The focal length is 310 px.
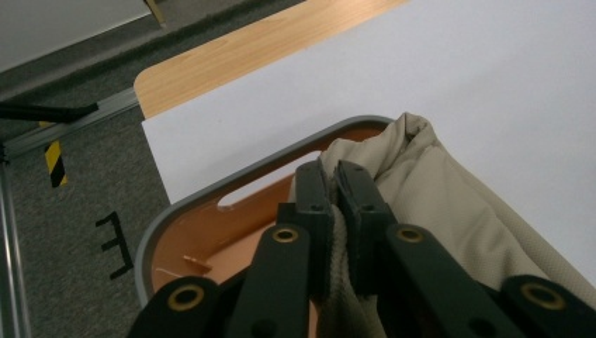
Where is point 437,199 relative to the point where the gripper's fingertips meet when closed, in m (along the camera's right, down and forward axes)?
(0.052, 0.006, 0.020)

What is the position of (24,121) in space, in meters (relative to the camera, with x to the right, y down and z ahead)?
(-0.983, -0.170, 1.087)

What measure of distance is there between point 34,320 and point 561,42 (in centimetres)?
125.3

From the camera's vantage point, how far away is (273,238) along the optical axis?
0.071 meters

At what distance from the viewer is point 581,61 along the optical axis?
0.330 m

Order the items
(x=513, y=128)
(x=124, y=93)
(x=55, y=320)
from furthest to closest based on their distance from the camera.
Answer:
(x=124, y=93)
(x=55, y=320)
(x=513, y=128)

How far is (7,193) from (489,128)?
1330 mm

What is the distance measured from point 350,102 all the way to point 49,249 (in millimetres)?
1027

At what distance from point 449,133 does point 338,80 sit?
0.418 ft

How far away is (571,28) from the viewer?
0.350 m

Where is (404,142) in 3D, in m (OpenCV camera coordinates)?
(0.056, -0.014, 0.163)

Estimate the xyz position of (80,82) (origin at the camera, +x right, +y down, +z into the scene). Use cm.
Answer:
(-84.4, -33.6, 117.4)

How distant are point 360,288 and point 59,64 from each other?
1.481 meters

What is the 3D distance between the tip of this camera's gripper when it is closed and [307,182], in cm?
1.7

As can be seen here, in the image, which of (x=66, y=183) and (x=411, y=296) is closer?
(x=411, y=296)

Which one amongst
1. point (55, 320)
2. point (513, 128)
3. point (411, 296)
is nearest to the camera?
point (411, 296)

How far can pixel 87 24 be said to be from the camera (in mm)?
1119

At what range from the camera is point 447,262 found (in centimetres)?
6.1

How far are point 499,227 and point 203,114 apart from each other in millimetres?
285

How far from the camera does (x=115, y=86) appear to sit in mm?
1154

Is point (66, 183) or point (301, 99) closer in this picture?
point (301, 99)

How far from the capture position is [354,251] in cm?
8.1

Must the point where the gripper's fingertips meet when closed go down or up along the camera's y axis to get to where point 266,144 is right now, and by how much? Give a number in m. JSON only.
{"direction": "up", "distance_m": 0.032}

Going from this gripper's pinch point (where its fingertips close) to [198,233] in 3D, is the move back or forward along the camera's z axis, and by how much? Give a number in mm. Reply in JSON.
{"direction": "forward", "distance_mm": 107}

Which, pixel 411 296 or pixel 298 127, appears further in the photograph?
pixel 298 127

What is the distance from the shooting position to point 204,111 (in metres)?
0.328

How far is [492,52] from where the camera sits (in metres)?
0.342
